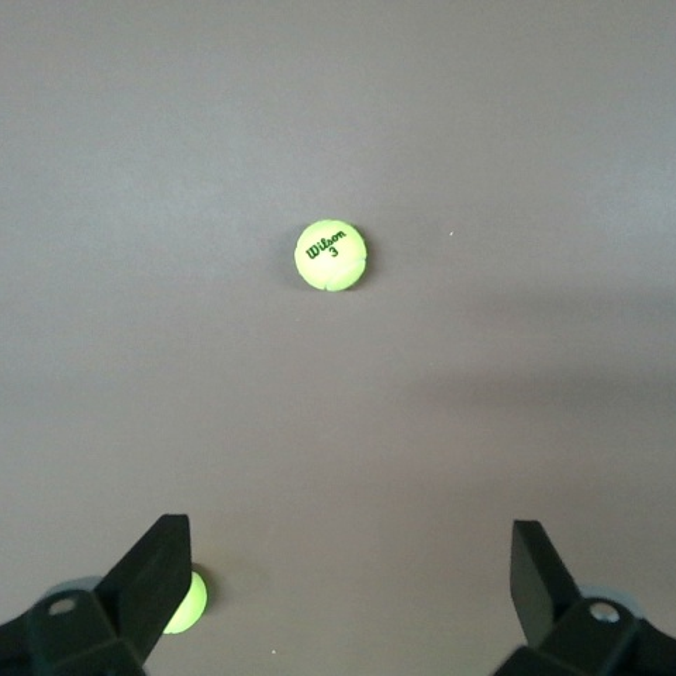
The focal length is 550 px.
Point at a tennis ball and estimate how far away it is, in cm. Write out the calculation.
Pixel: (330, 254)
Edge pixels: (295, 255), (365, 255)
Span in the image = 365 - 295 = 70 px
Actual span ≈ 6.6 cm
Distance = focal length · actual span / span in the image = 550 · 6.6 / 70 = 51.9 cm
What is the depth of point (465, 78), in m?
0.53
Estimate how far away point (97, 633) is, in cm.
10.7
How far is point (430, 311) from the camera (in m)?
0.57
